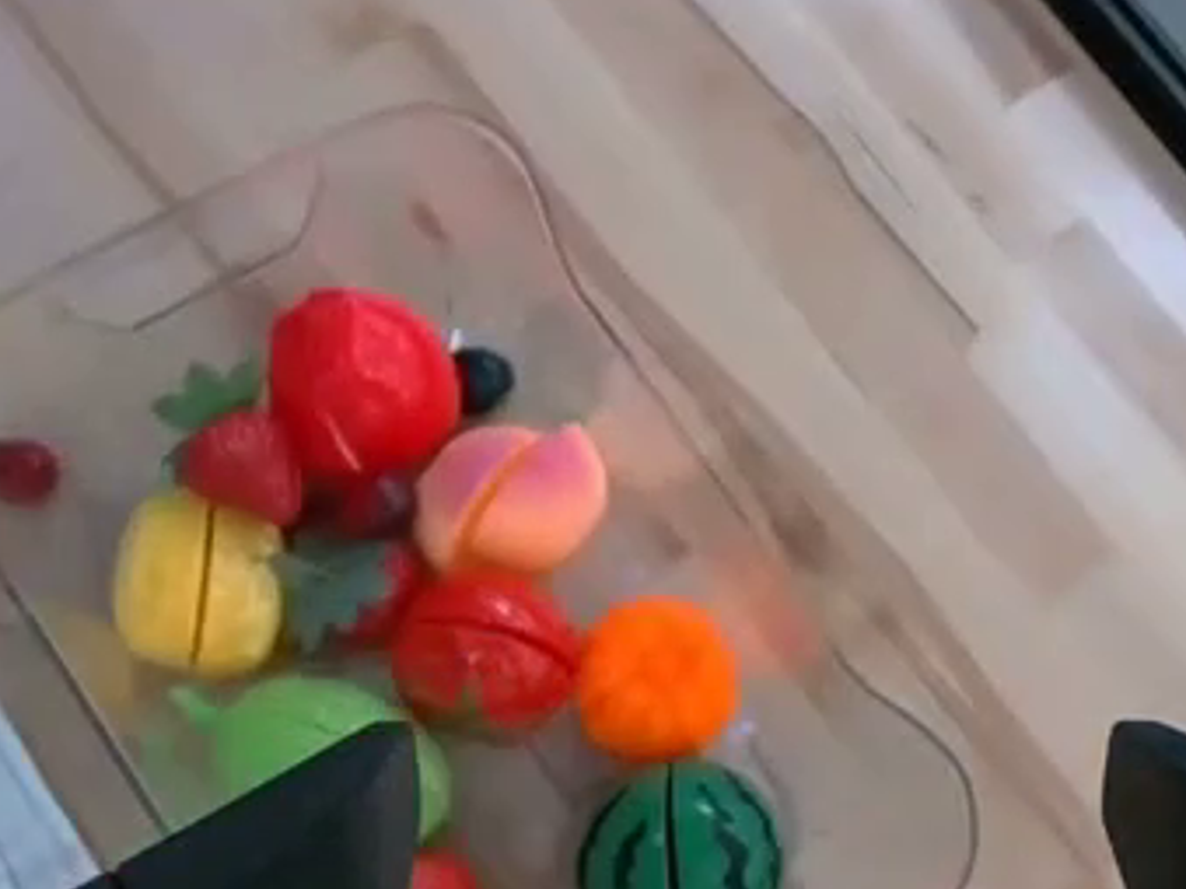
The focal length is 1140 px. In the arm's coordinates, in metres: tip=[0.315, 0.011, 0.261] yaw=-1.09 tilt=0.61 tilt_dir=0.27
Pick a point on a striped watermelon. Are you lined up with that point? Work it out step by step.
Striped watermelon: pixel (680, 862)
Going straight down, the gripper lands at: (618, 825)
Error right in the picture ≈ 0.017 m
Error up in the picture ≈ -0.010 m
Picture right, in the arm's axes = (cos(yaw), sin(yaw)) = (cos(-1.09), sin(-1.09)) = (0.462, -0.887)
Picture up, in the arm's axes = (-sin(yaw), cos(yaw)) = (0.887, 0.462)
Move = error right * picture right + error up * picture up = 0.017 * (0.462, -0.887) + (-0.010) * (0.887, 0.462) = (-0.001, -0.020) m
New position = tip + move = (0.315, 0.011) + (-0.001, -0.020) = (0.314, -0.009) m
Distance to move = sqrt((-0.001)^2 + (-0.020)^2) = 0.02002 m
Lined up (within 0.02 m)? 0.02002 >= 0.02, so no
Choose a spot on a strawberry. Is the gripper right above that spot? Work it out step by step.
Strawberry: pixel (229, 460)
Going straight down, the gripper lands at: (618, 825)
Error right in the picture ≈ -0.113 m
Error up in the picture ≈ 0.101 m
Picture right, in the arm's axes = (cos(yaw), sin(yaw)) = (cos(-1.09), sin(-1.09)) = (0.462, -0.887)
Picture up, in the arm's axes = (-sin(yaw), cos(yaw)) = (0.887, 0.462)
Move = error right * picture right + error up * picture up = -0.113 * (0.462, -0.887) + 0.101 * (0.887, 0.462) = (0.037, 0.147) m
New position = tip + move = (0.315, 0.011) + (0.037, 0.147) = (0.352, 0.158) m
Distance to move = sqrt(0.037^2 + 0.147^2) = 0.152 m
Lined up (within 0.02 m)? 0.152 >= 0.02, so no
